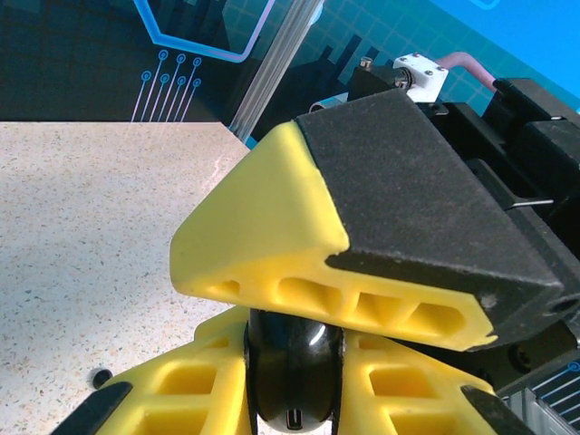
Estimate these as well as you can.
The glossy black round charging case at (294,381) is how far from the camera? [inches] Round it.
Roughly 3 in
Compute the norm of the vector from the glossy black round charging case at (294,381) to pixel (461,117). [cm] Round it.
Roughly 8 cm
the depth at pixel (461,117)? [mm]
Roughly 95 mm
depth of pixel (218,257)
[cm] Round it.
Roughly 6 cm
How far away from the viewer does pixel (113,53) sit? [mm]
Roughly 497 mm
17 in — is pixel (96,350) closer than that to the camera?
Yes
